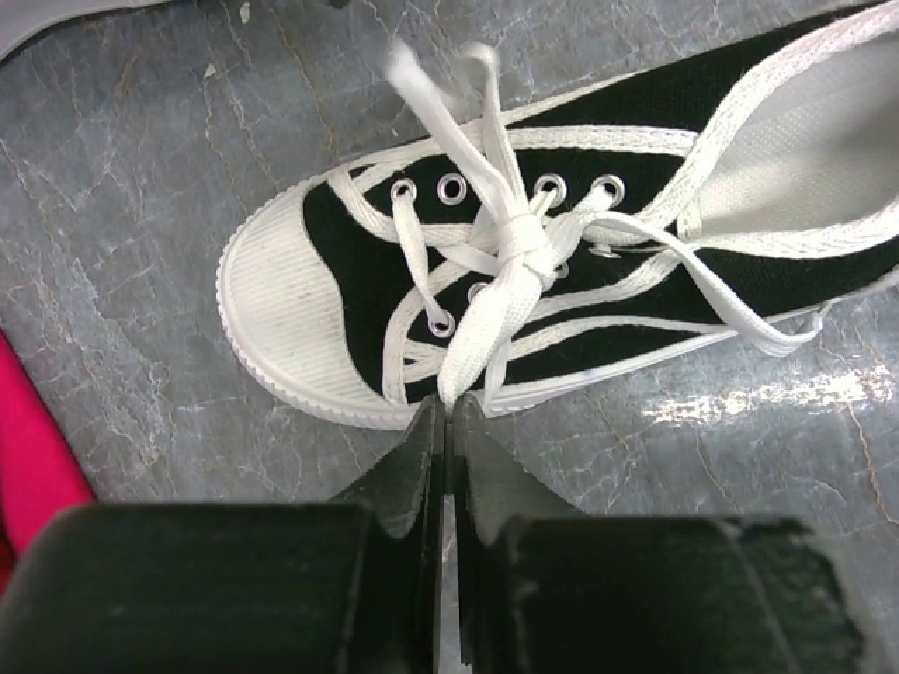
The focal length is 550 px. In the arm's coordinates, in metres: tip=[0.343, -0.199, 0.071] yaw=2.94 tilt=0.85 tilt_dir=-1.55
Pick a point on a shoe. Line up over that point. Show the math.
Shoe: pixel (538, 252)
Going straight down, the gripper lands at: (493, 378)
Offset right in the picture ≈ 0.024 m
Offset up in the picture ≈ 0.041 m
Picture right, in the arm's axes = (cos(yaw), sin(yaw)) = (cos(2.94), sin(2.94)) = (-0.980, 0.200)
Picture up, in the arm's axes = (-sin(yaw), cos(yaw)) = (-0.200, -0.980)
Move = offset right * picture right + offset up * picture up = 0.024 * (-0.980, 0.200) + 0.041 * (-0.200, -0.980) = (-0.032, -0.035) m
Goal = tip + move = (0.343, -0.199) + (-0.032, -0.035) = (0.311, -0.234) m
Length of the move = sqrt((-0.032)^2 + (-0.035)^2) = 0.047 m
Already lined up (within 0.02 m)? 0.047 >= 0.02, so no
